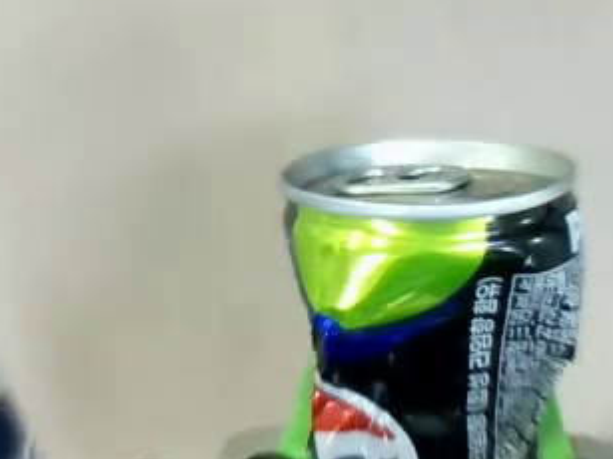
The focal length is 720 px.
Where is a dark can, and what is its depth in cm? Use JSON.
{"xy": [436, 248], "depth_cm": 10.7}
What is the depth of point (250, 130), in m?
0.266
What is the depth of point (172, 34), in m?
0.257
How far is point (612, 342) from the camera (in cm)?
29.3
